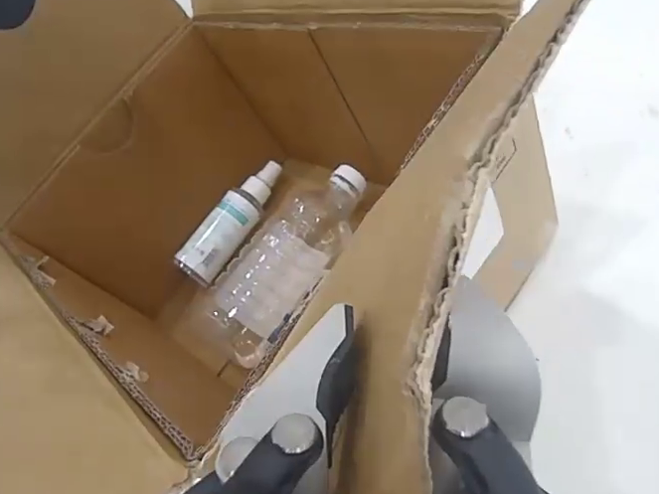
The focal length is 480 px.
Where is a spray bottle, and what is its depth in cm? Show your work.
Position in the image: (228, 224)
Edges: (189, 274), (278, 164)
Apparent size = √((278 - 189)² + (274 - 164)²) = 141 px
Real size ≈ 13.3 cm
Depth = focal length · real size / apparent size = 480 · 13.3 / 141 = 45.3 cm
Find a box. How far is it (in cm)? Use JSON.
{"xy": [91, 135], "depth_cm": 35.6}
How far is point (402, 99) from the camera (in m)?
0.300
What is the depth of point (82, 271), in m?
0.391
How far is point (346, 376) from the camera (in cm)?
10.8
